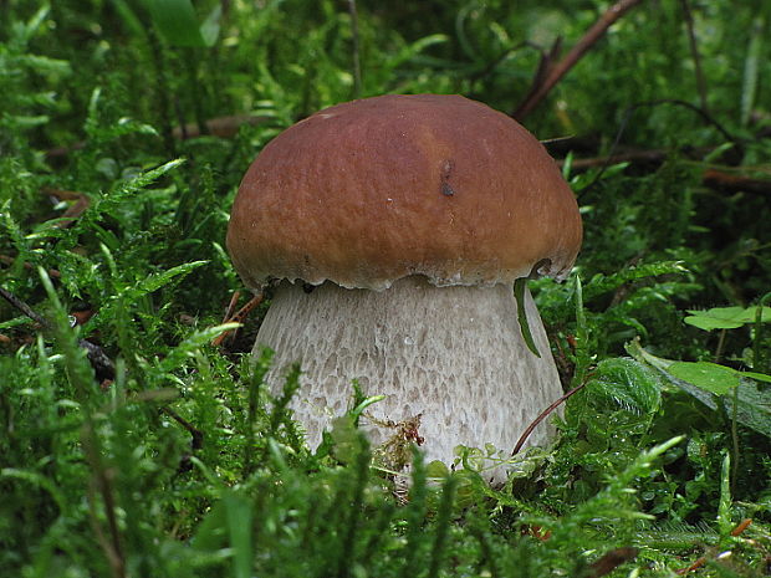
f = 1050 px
Lengthwise, the brown mushroom cap comes in at around 0.08 m.
Lengthwise, the white mushroom stem comes in at around 0.08 m.
The real-world width of the mushroom is close to 0.10 m.
